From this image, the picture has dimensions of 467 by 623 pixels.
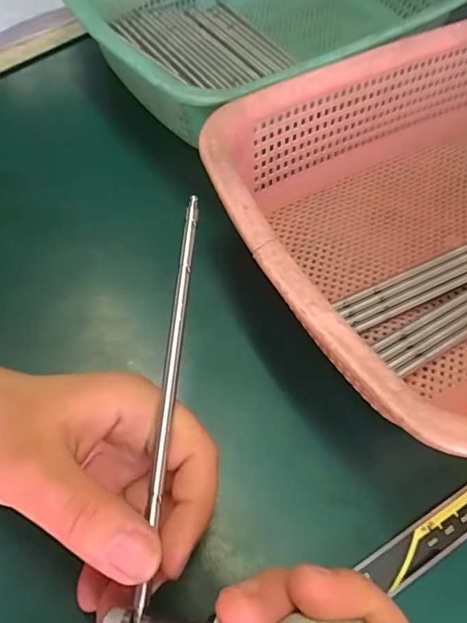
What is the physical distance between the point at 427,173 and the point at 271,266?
0.197m

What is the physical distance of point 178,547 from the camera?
17.6 cm

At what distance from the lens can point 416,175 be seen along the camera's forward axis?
1.130ft

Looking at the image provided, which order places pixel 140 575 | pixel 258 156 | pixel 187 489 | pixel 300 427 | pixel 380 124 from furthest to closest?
pixel 380 124 → pixel 258 156 → pixel 300 427 → pixel 187 489 → pixel 140 575

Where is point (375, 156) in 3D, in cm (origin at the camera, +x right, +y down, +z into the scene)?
(10.6, -11.6, 35.4)

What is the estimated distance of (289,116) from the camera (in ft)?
0.944

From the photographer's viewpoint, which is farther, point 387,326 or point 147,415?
point 387,326

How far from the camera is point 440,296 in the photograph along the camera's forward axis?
0.957ft

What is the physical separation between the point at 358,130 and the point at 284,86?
0.248 feet

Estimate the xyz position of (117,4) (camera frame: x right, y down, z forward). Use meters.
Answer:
(-0.094, -0.249, 0.371)

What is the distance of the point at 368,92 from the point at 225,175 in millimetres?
134

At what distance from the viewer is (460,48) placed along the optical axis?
12.49 inches

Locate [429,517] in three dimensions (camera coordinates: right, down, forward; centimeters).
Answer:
(9.1, 9.4, 23.5)

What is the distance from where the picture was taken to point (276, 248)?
22.2 cm

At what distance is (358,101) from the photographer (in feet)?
1.013

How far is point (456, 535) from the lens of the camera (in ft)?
0.759

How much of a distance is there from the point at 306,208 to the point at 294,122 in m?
0.057

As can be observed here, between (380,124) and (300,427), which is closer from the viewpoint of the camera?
(300,427)

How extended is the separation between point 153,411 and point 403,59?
27.0 centimetres

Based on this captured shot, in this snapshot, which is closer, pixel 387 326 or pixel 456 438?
pixel 456 438

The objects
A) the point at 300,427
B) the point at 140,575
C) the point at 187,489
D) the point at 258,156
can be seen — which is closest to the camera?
the point at 140,575

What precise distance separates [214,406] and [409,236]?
0.173m

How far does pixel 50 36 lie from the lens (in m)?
0.398
